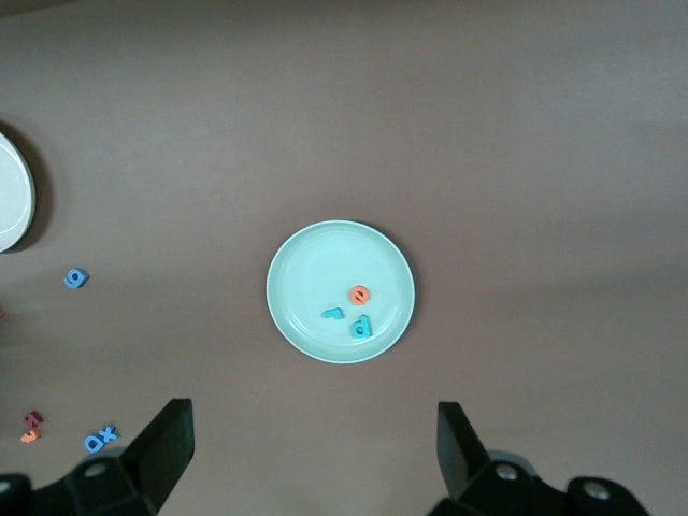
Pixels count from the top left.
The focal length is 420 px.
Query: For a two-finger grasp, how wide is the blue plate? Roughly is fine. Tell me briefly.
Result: It's about 198 mm across.
